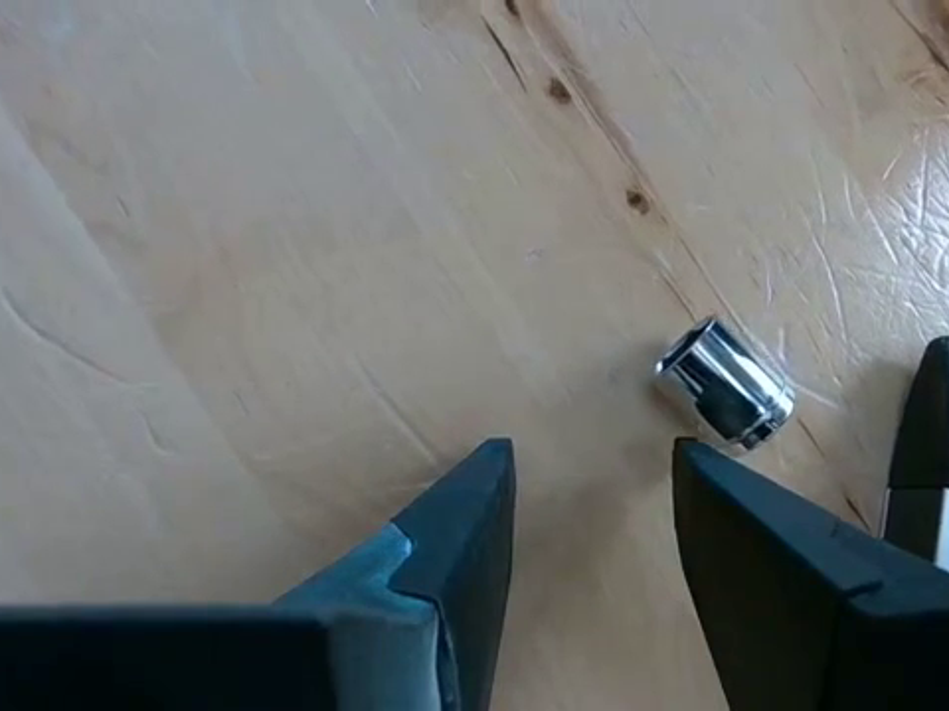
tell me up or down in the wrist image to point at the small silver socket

up

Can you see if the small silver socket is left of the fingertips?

no

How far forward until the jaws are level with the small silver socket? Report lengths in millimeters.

10 mm

